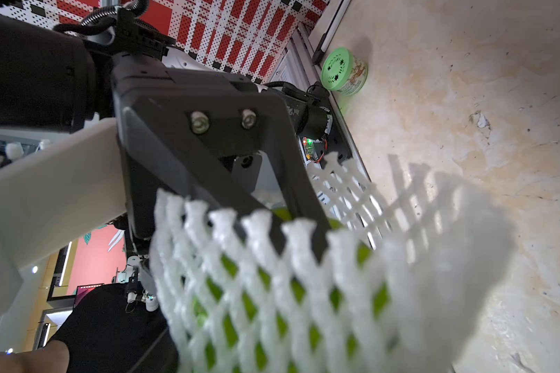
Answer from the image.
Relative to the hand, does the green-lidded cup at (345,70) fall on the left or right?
Right, I think.

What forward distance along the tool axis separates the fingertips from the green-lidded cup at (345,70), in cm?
It's 36.1 cm.

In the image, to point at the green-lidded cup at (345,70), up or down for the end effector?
Go up.

